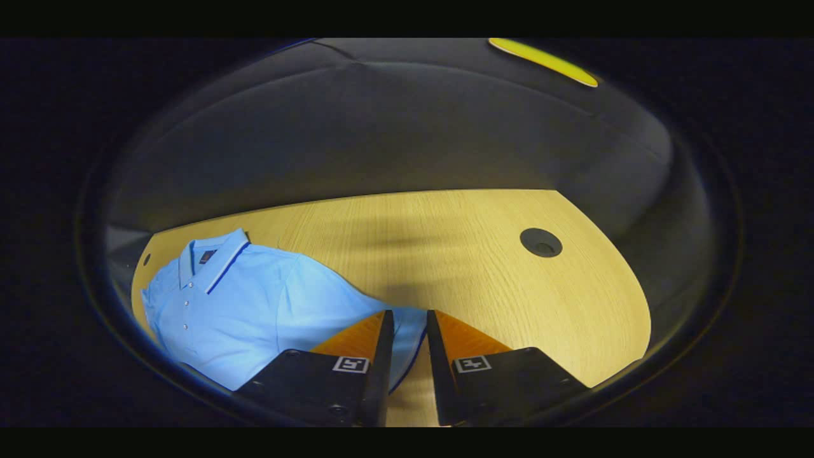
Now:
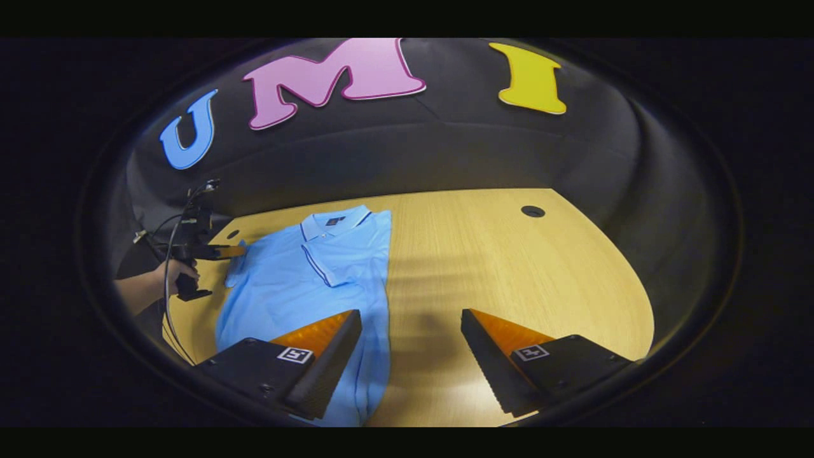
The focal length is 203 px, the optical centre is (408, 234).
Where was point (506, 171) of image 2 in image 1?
[493, 161]
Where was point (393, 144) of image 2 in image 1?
[271, 115]
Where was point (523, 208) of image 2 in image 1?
[524, 236]
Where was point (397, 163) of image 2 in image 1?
[284, 149]
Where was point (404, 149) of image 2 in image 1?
[289, 121]
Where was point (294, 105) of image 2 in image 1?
out of view
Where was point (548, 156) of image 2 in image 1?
[563, 143]
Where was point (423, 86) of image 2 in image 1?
out of view
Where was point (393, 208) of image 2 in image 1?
[282, 233]
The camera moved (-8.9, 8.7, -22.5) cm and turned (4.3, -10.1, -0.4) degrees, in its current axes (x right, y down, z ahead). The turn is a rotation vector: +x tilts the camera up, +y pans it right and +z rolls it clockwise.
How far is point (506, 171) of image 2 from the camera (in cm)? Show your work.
Same point in image 1: (493, 161)
Lens distortion: too large to triangulate
Depth by eye ≈ 46.7 cm
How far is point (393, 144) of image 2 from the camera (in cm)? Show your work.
Same point in image 1: (271, 115)
Lens distortion: too large to triangulate
Depth by eye ≈ 40.7 cm
